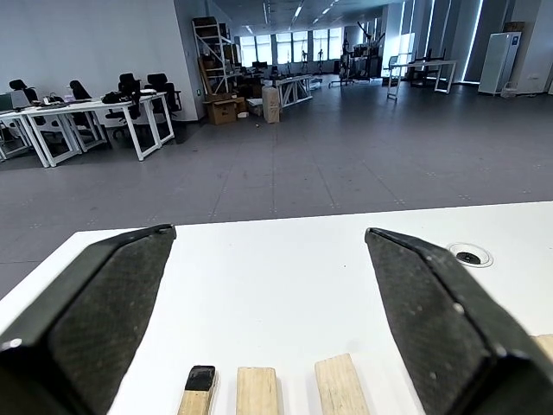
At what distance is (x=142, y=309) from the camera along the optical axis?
0.249ft

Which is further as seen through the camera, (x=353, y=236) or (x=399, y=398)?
(x=353, y=236)

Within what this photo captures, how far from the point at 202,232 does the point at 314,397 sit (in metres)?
0.333

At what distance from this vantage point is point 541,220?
44.2 centimetres

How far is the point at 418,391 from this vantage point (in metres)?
0.065

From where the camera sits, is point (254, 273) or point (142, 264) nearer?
point (142, 264)

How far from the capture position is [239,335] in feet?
0.990

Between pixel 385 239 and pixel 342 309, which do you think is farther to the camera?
pixel 342 309

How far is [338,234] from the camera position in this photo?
1.484ft

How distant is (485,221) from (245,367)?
0.462 m

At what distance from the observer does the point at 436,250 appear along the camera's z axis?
67mm

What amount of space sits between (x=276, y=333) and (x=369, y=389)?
107 millimetres

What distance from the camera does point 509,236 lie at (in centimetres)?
41.5

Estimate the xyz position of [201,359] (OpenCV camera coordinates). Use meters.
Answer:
(-0.082, 0.148, 0.282)

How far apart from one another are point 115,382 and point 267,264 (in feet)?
1.121

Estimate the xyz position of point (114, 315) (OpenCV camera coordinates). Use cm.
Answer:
(-3.9, 2.2, 6.3)

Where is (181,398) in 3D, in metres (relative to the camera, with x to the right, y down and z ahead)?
(-0.092, 0.168, 0.250)

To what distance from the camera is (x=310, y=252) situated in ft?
1.368

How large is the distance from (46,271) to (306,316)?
1.382 feet

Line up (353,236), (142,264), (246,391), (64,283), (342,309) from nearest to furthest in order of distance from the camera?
(64,283) → (142,264) → (246,391) → (342,309) → (353,236)

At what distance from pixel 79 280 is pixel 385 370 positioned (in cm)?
28.4

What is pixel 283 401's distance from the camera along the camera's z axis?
24.1 cm

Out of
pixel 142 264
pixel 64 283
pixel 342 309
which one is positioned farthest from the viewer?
pixel 342 309
